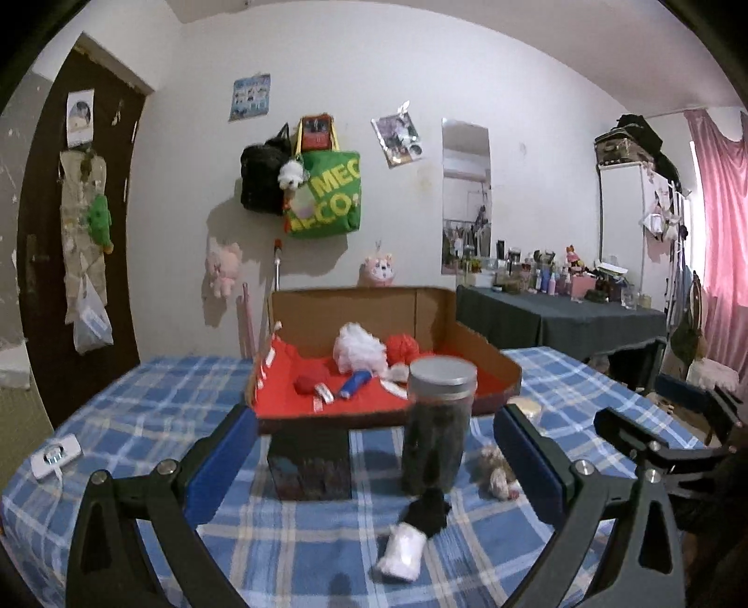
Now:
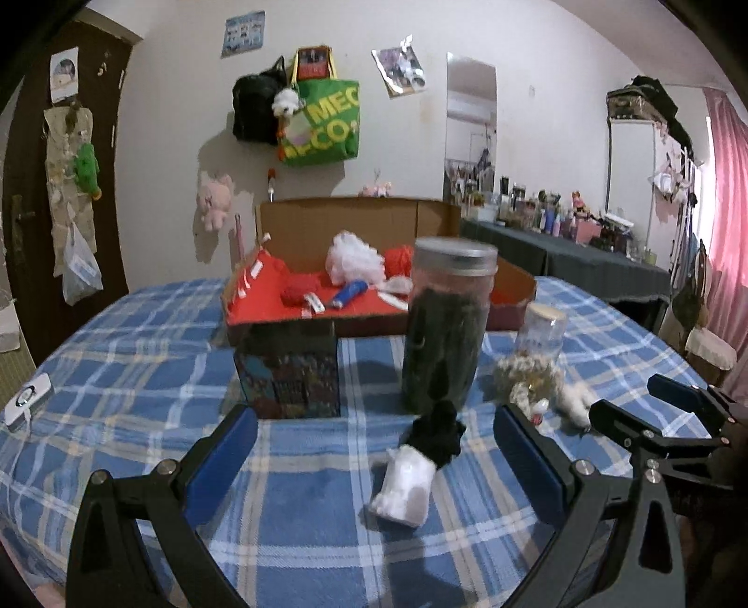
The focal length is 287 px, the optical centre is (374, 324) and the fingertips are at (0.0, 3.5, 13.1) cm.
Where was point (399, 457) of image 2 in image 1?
[398, 531]
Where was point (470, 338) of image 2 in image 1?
[454, 441]
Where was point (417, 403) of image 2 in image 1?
[413, 487]
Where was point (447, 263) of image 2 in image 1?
[435, 390]
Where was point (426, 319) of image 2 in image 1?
[418, 428]
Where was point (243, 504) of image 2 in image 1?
[277, 565]
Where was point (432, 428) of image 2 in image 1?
[424, 509]
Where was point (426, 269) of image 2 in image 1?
[418, 393]
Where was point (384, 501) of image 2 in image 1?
[386, 563]
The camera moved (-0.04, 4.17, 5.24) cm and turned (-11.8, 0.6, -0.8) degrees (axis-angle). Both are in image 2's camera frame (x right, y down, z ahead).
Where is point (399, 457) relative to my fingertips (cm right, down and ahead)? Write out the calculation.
Match in image 1: (398, 531)
Lens distortion: too large to triangulate
Depth ~ 15.3 cm
Right of the camera ~ 1.4 cm
Down from the camera ~ 7.7 cm
Offset = (right, down, depth) - fingertips = (1.4, 7.7, 15.3) - (0.0, 3.5, 13.1) = (1.4, 4.2, 2.2) cm
Would closing now pinch that exact spot? no
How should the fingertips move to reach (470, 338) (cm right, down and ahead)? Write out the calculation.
Match in image 1: (454, 441)
Lens distortion: too large to triangulate
Depth ~ 18.4 cm
Right of the camera ~ 6.4 cm
Down from the camera ~ 1.0 cm
Offset = (right, down, depth) - fingertips = (6.4, 1.0, 18.4) - (0.0, 3.5, 13.1) = (6.4, -2.5, 5.3) cm
Would closing now pinch that exact spot? no
